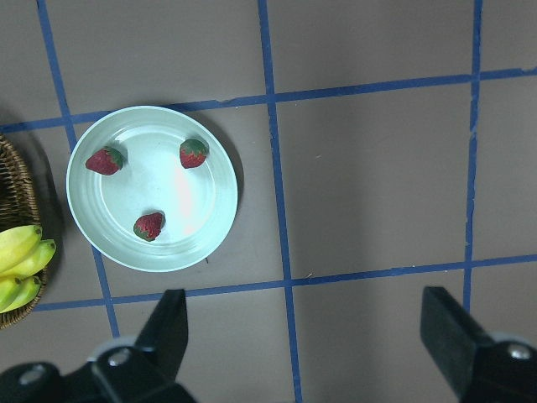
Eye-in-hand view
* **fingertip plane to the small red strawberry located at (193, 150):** 11.4 in.
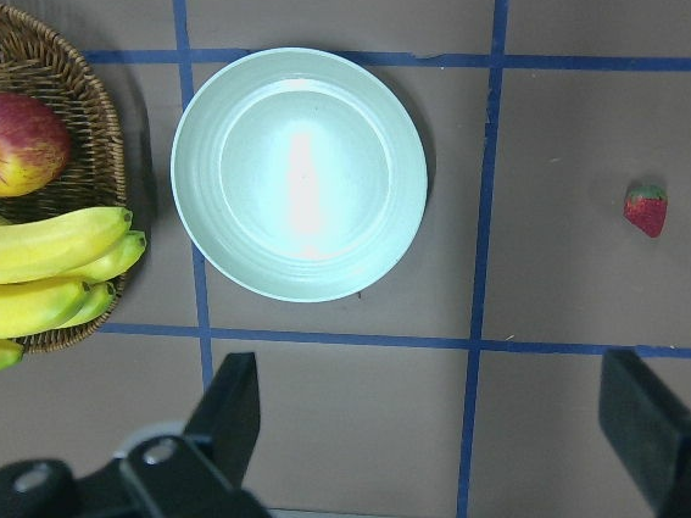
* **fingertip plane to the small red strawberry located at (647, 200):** 10.9 in.
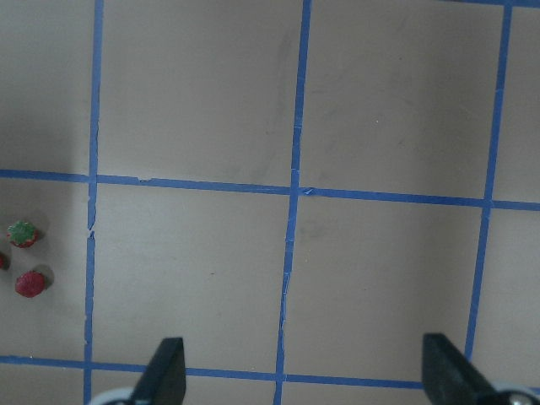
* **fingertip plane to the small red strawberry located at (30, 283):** 11.7 in.
